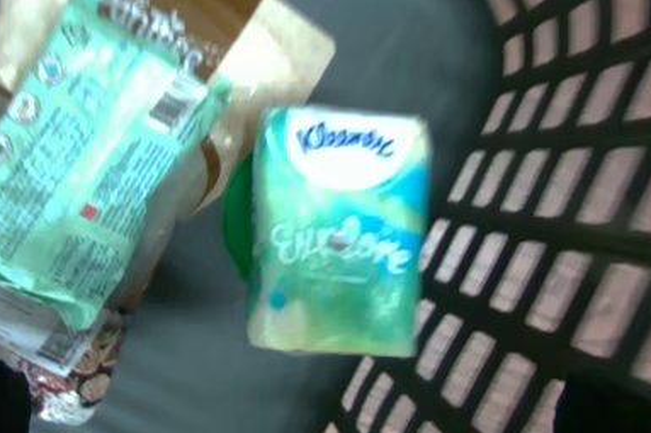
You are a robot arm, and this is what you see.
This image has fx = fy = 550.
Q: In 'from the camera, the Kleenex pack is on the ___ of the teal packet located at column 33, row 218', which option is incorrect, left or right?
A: Left
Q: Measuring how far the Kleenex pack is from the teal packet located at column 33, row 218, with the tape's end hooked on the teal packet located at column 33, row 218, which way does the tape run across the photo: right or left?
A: Right
